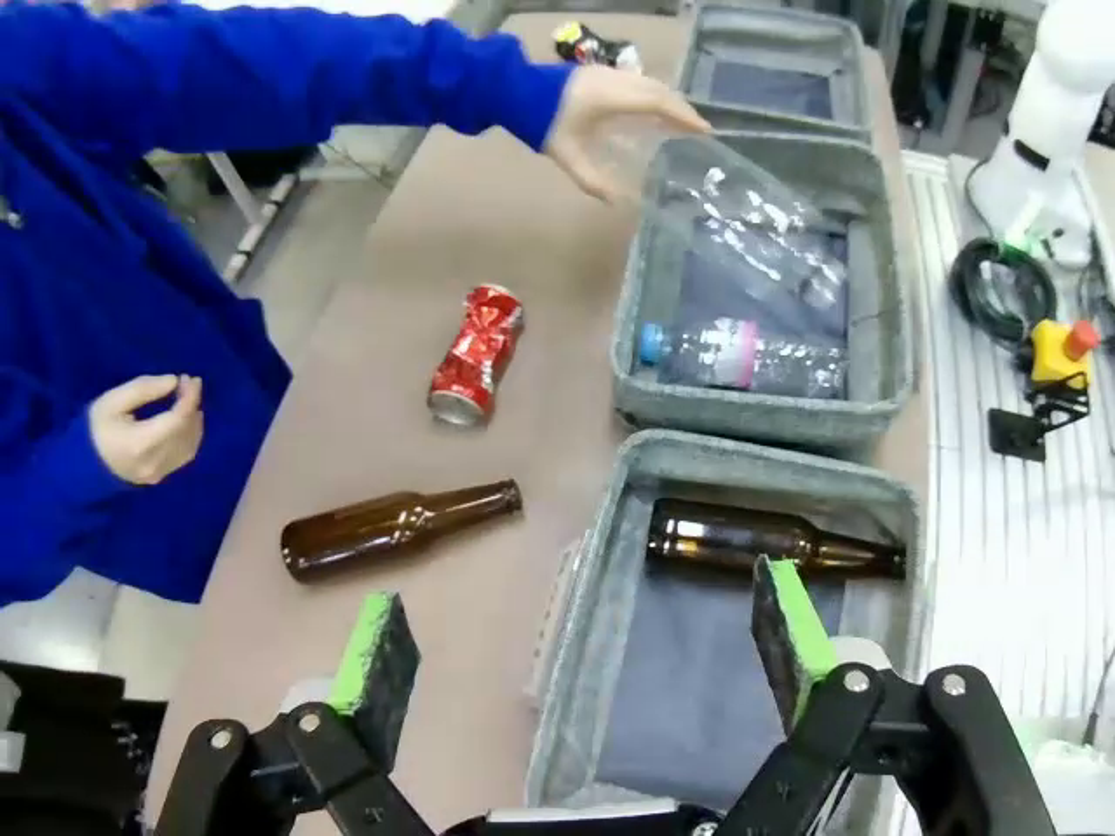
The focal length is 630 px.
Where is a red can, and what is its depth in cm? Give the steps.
Location: (466, 378)
Edges: (452, 422), (502, 288)
Size in the image = sqrt((502 - 452)^2 + (422 - 288)^2) = 143 px
Real size ≈ 12.7 cm
Depth = focal length * real size / size in the image = 630 * 12.7 / 143 = 56.0 cm
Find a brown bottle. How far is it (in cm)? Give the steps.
Location: (323, 544)
Edges: (392, 493), (409, 550)
Size in the image = sqrt((409 - 392)^2 + (550 - 493)^2) = 59 px
Real size ≈ 4.6 cm
Depth = focal length * real size / size in the image = 630 * 4.6 / 59 = 49.1 cm
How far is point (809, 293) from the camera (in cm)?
54.8
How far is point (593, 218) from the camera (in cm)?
64.3
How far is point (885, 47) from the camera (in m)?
1.490
